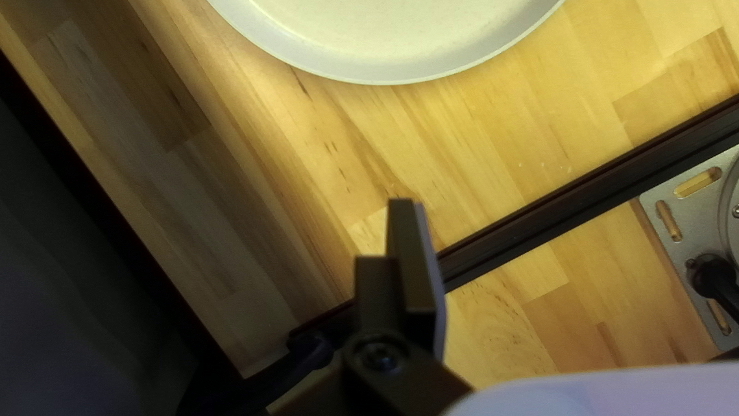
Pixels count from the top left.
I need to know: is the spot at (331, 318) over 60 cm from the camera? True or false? False
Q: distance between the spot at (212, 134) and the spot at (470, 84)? About 15.8 cm.
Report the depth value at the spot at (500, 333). The spot at (500, 333) sits about 45.9 cm away.
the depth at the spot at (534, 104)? Its depth is about 41.4 cm.
